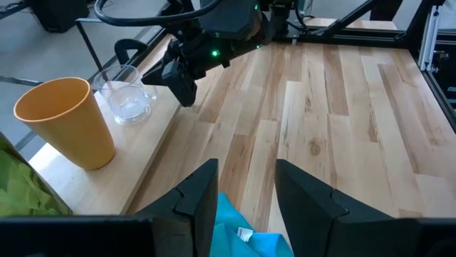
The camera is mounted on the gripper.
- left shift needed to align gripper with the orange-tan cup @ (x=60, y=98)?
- Yes
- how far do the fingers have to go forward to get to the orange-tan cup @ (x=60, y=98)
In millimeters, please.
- About 216 millimeters along the axis.
